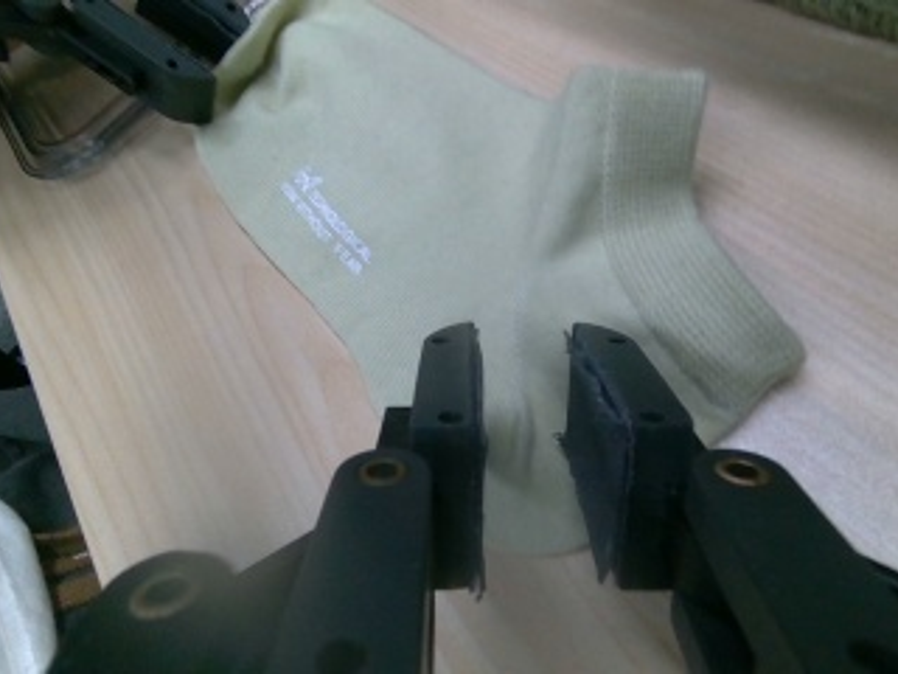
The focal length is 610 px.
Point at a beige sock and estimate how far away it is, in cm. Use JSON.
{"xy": [447, 200], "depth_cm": 15.0}
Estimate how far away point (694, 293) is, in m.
0.097
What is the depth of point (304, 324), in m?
0.150
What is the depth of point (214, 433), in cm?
14.6
